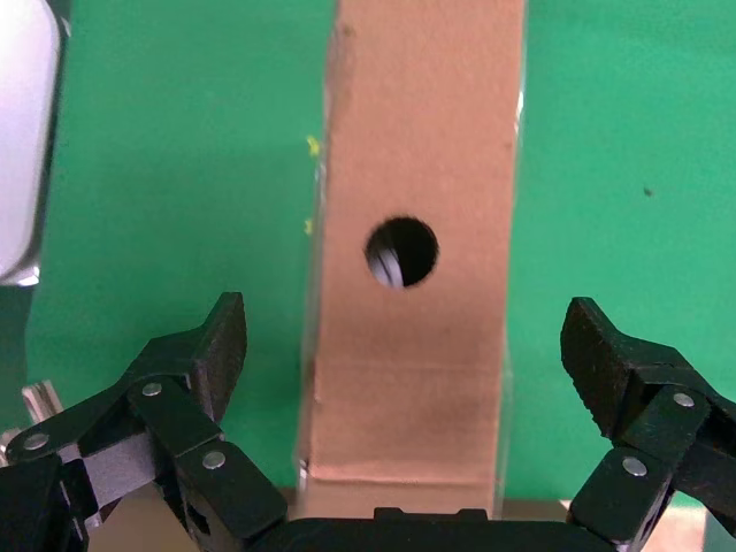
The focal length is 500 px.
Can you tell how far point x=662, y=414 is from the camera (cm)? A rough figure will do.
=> about 9 centimeters
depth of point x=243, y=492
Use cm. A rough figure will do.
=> about 8 centimeters
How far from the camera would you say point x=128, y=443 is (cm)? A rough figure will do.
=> about 9 centimeters
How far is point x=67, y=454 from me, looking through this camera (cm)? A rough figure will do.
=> about 9 centimeters
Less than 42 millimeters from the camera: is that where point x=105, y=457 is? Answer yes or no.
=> no
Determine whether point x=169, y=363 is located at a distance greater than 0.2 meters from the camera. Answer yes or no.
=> no
